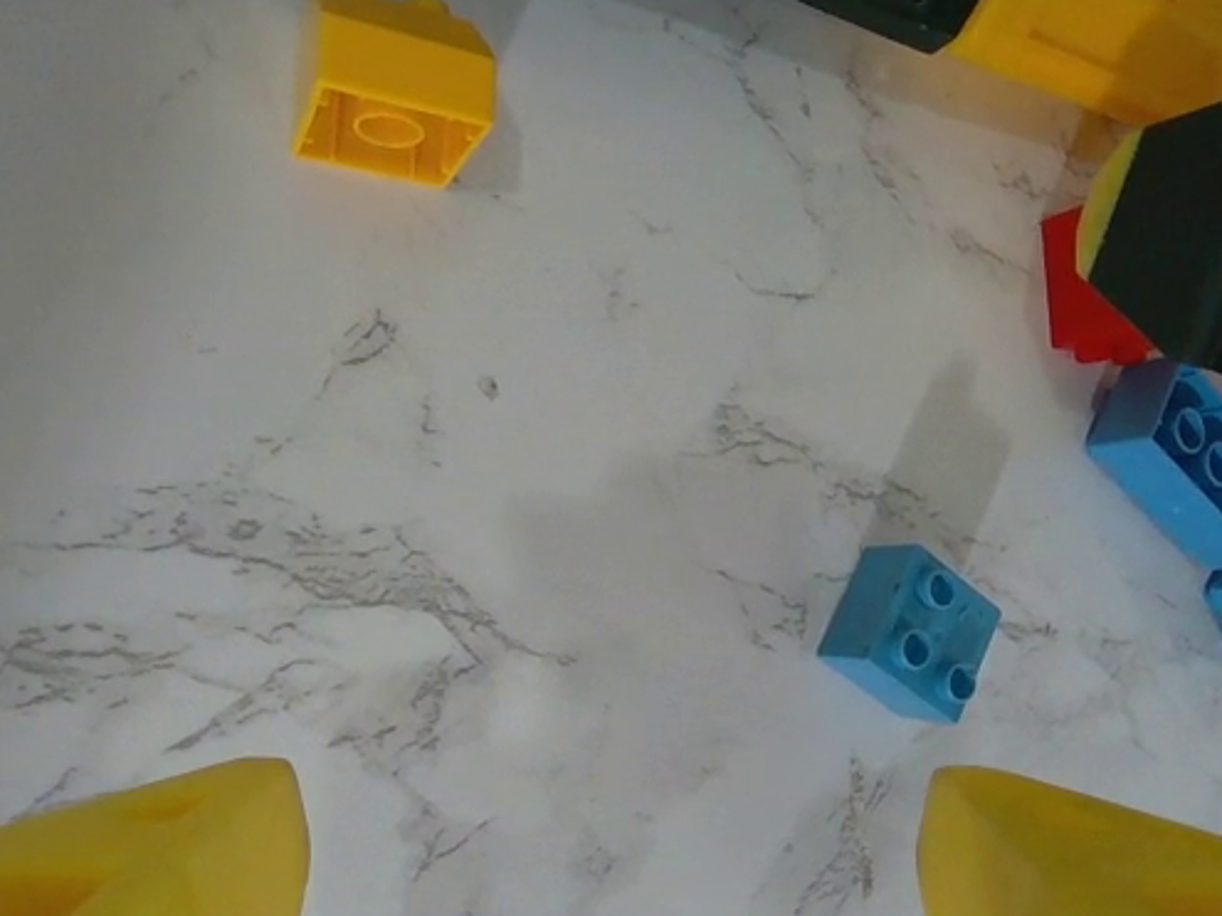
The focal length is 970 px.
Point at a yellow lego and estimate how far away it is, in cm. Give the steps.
Location: (401, 90)
Edges: (307, 59), (495, 104)
Apparent size = √((495 − 307)² + (104 − 59)²) = 193 px
Actual size ≈ 3.3 cm
Distance from the camera = focal length × actual size / apparent size = 970 × 3.3 / 193 = 16.6 cm
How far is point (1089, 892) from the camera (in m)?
0.07
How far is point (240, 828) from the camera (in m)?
0.08
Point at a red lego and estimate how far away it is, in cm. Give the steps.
Location: (1092, 329)
Edges: (1042, 232), (1111, 360)
Apparent size = √((1111 − 1042)² + (360 − 232)²) = 145 px
Actual size ≈ 4.3 cm
Distance from the camera = focal length × actual size / apparent size = 970 × 4.3 / 145 = 28.8 cm
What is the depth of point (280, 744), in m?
0.18
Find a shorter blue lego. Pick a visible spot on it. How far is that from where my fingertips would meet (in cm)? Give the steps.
Where the fingertips would meet: at (613, 813), depth ≈ 9.5 cm
Shorter blue lego: at (912, 628), depth ≈ 22.4 cm
Forward = object depth − fingertip depth = 22.4 − 9.5 = 12.9 cm
Right of the fingertips ≈ 7.1 cm
Down from the fingertips ≈ -0.3 cm
Total distance = √(forward² + right² + down²) = √(12.9² + 7.1² + (-0.3)²) = 14.7 cm
